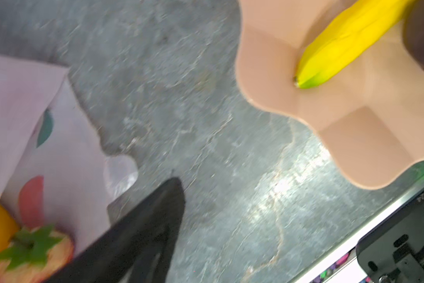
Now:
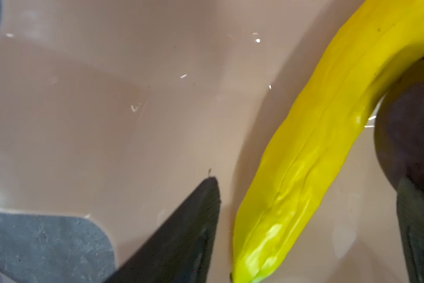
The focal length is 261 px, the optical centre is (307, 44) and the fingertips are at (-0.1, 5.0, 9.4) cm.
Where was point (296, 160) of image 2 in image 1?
[358, 18]
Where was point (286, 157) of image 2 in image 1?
[353, 15]
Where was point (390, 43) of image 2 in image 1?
out of view
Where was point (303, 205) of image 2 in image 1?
[355, 45]
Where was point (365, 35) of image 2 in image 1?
out of view
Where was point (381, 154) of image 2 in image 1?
[406, 35]
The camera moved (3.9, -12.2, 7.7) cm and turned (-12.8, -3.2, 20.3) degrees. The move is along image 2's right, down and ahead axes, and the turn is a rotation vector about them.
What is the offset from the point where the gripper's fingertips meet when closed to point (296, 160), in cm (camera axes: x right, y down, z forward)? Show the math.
In image 1: (358, 18)
Lens distortion: small
Without the rotation = (358, 18) rotated by (12.8, 3.2, -20.3) degrees = (353, -63)
Shift in y = -63 - 160 = -223 px
Pixels from centre = -63 - 44 = -107 px
Depth = (focal length * move down - pixels from centre * move ahead) / shift = (261 * (-12.2) - (-107) * 7.7) / (-223) = (-3184.2 - (-823.9)) / (-223) = -2360.3 / (-223) = 10.6 cm
Right of the camera ≈ -0.4 cm
Down from the camera ≈ 4.4 cm
From the fingertips = (right, down, depth) - fingertips = (-0.4, 4.4, 10.6) - (-0.1, 5.0, 9.4) = (-0.3, -0.6, 1.2) cm
Would closing now pinch that exact spot? maybe
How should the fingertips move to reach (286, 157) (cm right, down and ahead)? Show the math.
In image 1: (353, 15)
Lens distortion: small
Without the rotation = (353, 15) rotated by (12.8, 3.2, -20.3) degrees = (346, -64)
Shift in y = -64 - 157 = -221 px
Pixels from centre = -64 - 44 = -108 px
Depth = (focal length * move down - pixels from centre * move ahead) / shift = (261 * (-12.2) - (-108) * 7.7) / (-221) = (-3184.2 - (-831.6)) / (-221) = -2352.6 / (-221) = 10.6 cm
Right of the camera ≈ -0.9 cm
Down from the camera ≈ 4.3 cm
From the fingertips = (right, down, depth) - fingertips = (-0.9, 4.3, 10.6) - (-0.1, 5.0, 9.4) = (-0.8, -0.7, 1.2) cm
Would closing now pinch that exact spot? maybe
